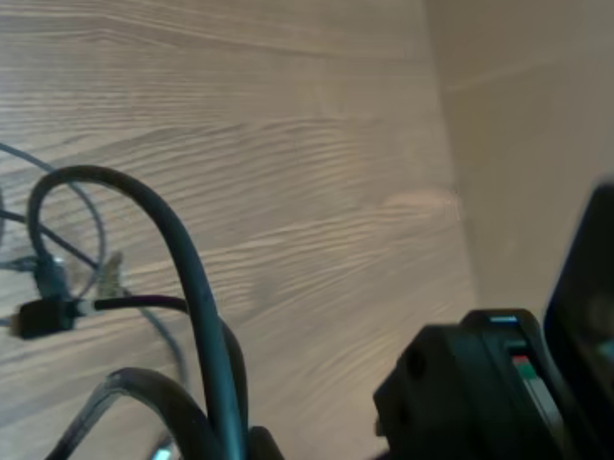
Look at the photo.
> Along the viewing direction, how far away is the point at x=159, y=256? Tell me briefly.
Close to 0.484 meters.
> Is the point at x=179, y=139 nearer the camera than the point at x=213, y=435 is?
no
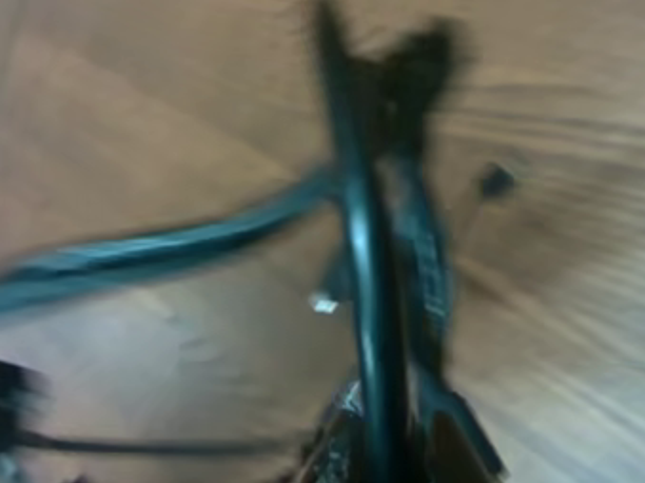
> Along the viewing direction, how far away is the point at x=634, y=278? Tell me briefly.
Close to 0.306 meters.
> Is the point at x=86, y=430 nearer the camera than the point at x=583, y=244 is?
no
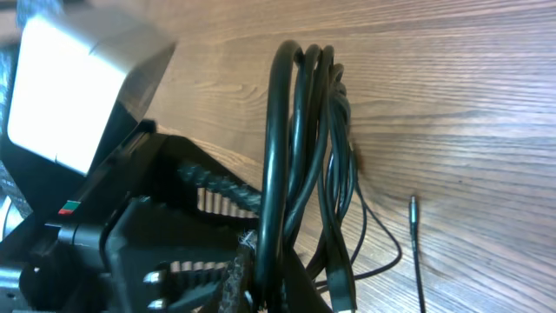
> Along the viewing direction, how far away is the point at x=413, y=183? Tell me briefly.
Close to 0.316 meters.
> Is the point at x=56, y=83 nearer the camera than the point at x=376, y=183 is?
yes
